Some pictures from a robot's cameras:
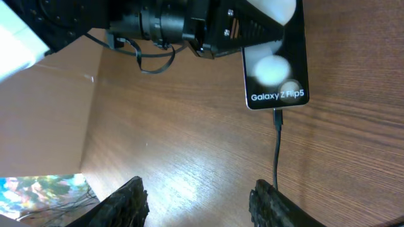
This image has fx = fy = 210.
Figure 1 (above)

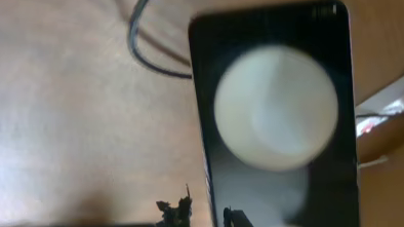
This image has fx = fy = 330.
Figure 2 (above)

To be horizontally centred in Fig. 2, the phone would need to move left.
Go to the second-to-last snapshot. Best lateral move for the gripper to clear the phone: left.
